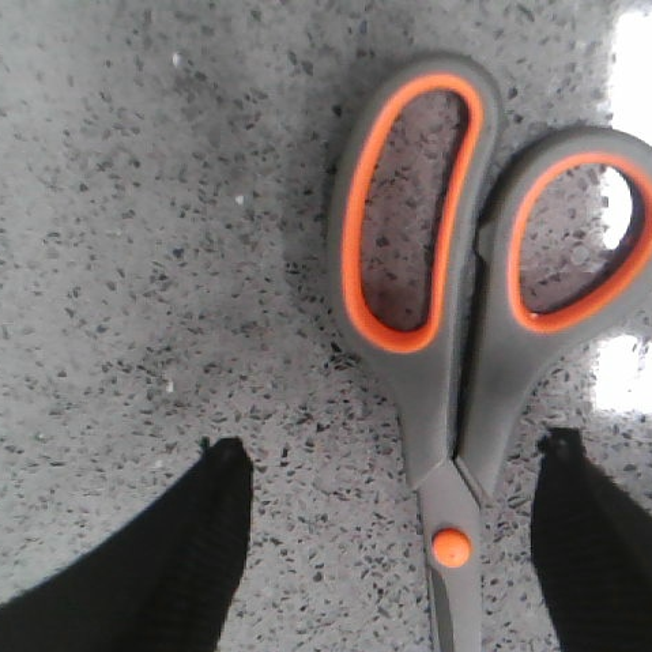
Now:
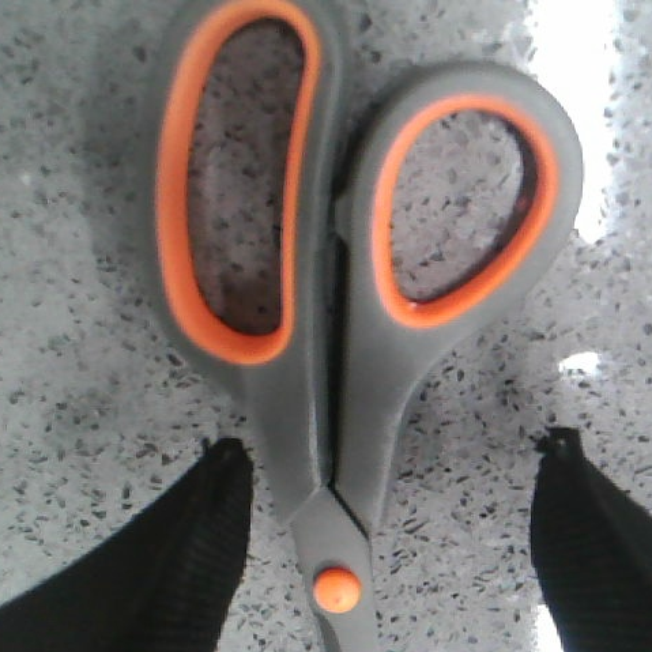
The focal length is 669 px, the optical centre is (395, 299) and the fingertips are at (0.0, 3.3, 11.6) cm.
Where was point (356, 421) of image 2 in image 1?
[479, 407]
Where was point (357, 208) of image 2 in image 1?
[498, 235]
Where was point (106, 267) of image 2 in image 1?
[292, 270]
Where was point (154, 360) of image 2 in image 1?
[320, 346]
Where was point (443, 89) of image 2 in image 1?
[572, 146]
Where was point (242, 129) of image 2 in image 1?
[409, 170]
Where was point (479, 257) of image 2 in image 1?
[590, 280]
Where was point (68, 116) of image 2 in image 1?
[278, 154]
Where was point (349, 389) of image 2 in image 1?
[477, 380]
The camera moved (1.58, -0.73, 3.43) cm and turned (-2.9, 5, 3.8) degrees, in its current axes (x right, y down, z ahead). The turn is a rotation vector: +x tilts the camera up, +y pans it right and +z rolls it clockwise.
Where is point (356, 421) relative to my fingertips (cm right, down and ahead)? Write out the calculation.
In image 1: (479, 407)
Lens distortion: small
With the camera's turn undone = (479, 407) rotated by (2.9, -5, -3.8) degrees = (426, 368)
Parallax in x = 426 − 356 = 70 px
Pixels from centre = 426 − 395 = 31 px
Depth = (focal length × move right − pixels from centre × move ahead) / parallax = (669 × 1.58 − 31 × 3.43) / 70 = (1057.02 − 106.33) / 70 = 950.69 / 70 = 13.6 cm
Right of the camera = (x − centre x) × depth / focal length = (356 − 395) × 13.6 / 669 = -0.8 cm
Down from the camera = (y − centre y) × depth / focal length = (421 − 299) × 13.6 / 669 = 2.5 cm
From the fingertips = (right, down, depth) − fingertips = (-0.8, 2.5, 13.6) − (0.0, 3.3, 11.6) = (-0.8, -0.8, 2.0) cm
If I closed now, would that point be between the fingertips? no
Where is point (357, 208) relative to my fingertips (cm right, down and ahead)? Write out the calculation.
In image 1: (498, 235)
Lens distortion: small
With the camera's turn undone = (498, 235) rotated by (2.9, -5, -3.8) degrees = (434, 197)
Parallax in x = 434 − 357 = 77 px
Pixels from centre = 434 − 395 = 39 px
Depth = (focal length × move right − pixels from centre × move ahead) / parallax = (669 × 1.58 − 39 × 3.43) / 77 = (1057.02 − 133.77) / 77 = 923.25 / 77 = 12.0 cm
Right of the camera = (x − centre x) × depth / focal length = (357 − 395) × 12.0 / 669 = -0.7 cm
Down from the camera = (y − centre y) × depth / focal length = (208 − 299) × 12.0 / 669 = -1.6 cm
From the fingertips = (right, down, depth) − fingertips = (-0.7, -1.6, 12.0) − (0.0, 3.3, 11.6) = (-0.7, -4.9, 0.4) cm
If I closed now, would that point be between the fingertips? no
